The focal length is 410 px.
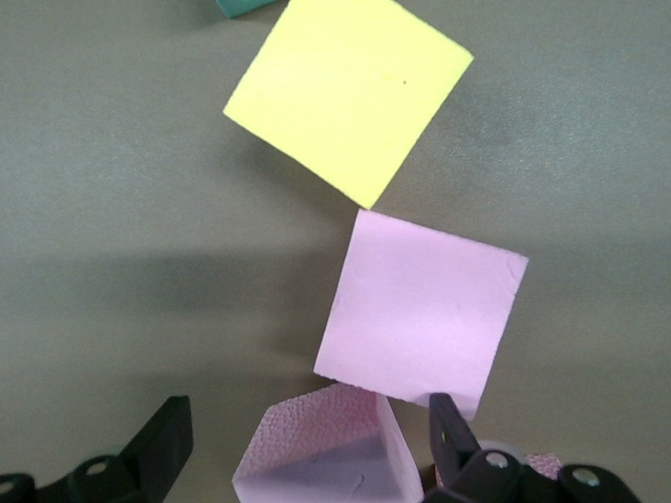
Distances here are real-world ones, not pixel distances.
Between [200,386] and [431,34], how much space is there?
0.189 m

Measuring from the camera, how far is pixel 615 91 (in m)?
0.178

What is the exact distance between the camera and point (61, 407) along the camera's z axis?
8.49 inches

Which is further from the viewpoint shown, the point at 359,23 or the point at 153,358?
the point at 153,358

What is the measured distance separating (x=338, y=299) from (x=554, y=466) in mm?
144

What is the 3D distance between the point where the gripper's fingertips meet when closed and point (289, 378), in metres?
0.043

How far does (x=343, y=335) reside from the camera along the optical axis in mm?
140

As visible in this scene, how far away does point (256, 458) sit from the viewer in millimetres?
170

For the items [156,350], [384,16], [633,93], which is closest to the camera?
[384,16]

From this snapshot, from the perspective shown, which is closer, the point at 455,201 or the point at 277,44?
the point at 277,44

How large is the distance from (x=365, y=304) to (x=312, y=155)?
5.3 centimetres

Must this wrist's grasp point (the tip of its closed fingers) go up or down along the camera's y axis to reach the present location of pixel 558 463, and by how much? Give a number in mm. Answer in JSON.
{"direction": "down", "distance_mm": 43}

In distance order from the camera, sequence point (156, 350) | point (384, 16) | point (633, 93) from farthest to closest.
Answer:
point (156, 350) → point (633, 93) → point (384, 16)

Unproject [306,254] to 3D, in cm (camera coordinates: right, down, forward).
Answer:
(-1.5, 0.0, 19.7)

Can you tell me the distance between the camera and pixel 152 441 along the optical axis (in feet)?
0.385

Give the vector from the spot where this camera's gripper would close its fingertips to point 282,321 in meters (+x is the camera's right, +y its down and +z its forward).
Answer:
(-0.017, -0.026, 0.038)

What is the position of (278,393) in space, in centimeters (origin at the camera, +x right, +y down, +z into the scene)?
(-3.0, 7.1, 20.6)

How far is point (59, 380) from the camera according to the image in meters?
0.214

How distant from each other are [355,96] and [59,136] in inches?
6.33

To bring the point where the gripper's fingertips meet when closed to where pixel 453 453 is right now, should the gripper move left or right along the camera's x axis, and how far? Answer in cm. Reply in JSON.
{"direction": "right", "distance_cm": 4.5}

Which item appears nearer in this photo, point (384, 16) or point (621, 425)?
point (384, 16)

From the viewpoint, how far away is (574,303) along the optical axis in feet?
0.625

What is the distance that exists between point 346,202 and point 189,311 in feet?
0.316

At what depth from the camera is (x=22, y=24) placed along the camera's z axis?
0.636 ft

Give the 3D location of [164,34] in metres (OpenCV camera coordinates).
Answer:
(-0.082, -0.104, 0.190)

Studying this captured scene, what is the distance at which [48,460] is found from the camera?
0.722ft
